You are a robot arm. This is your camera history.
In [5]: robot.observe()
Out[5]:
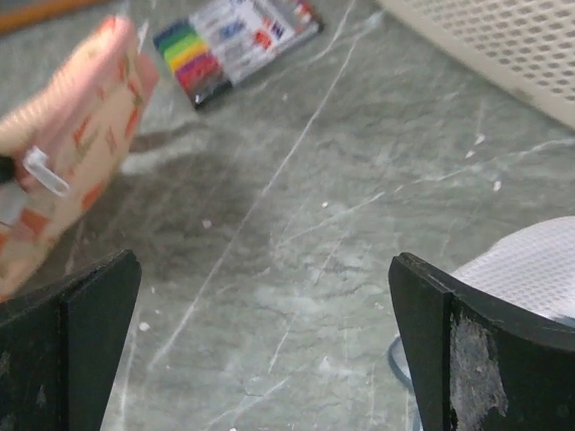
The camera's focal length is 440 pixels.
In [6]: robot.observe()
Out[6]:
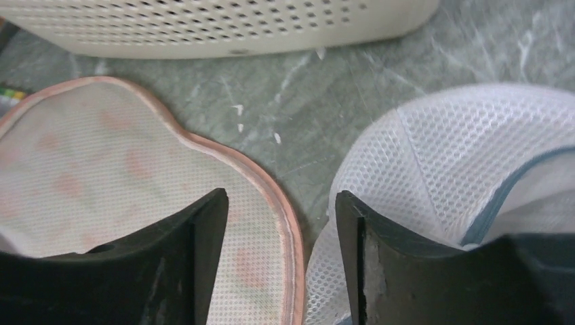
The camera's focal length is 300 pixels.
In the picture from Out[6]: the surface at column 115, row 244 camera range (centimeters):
7.9
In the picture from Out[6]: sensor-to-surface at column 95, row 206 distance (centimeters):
23.0
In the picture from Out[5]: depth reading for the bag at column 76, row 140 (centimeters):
19.7
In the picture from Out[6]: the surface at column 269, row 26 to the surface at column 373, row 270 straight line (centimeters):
16.3
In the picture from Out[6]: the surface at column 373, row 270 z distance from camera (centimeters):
8.4
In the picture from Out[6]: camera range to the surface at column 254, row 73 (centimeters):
23.8
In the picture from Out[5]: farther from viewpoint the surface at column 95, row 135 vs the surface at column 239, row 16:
surface at column 239, row 16
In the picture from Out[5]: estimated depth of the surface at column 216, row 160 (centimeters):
37.7
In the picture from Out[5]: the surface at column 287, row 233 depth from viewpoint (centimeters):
34.5
